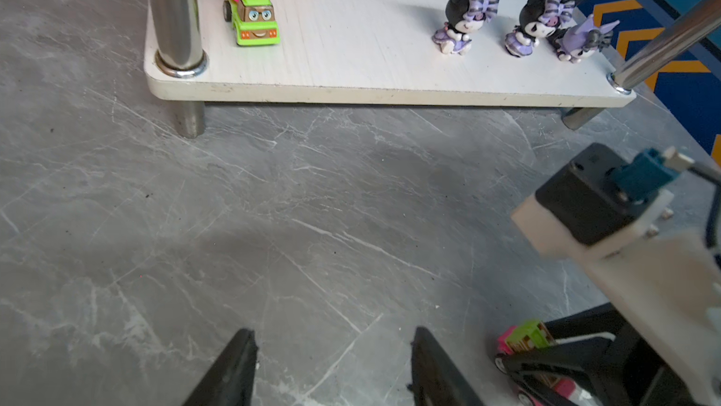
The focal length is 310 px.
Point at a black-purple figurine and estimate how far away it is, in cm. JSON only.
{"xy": [471, 9], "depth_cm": 25.5}
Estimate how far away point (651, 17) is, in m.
0.610
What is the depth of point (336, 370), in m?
0.198
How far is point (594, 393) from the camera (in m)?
0.147
